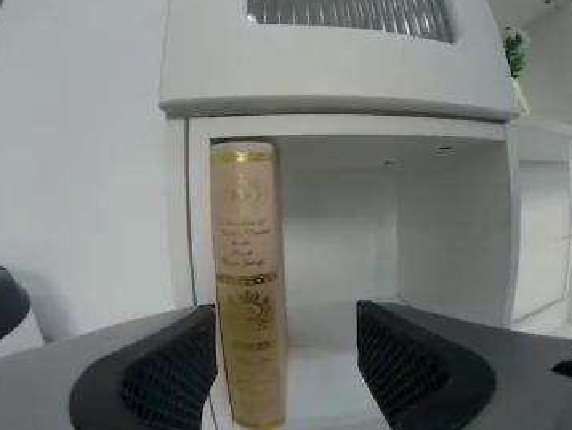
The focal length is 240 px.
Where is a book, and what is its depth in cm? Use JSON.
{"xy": [249, 288], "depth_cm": 15.0}
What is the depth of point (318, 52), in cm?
15.4
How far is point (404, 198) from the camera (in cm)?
37.0
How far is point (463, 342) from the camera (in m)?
0.04
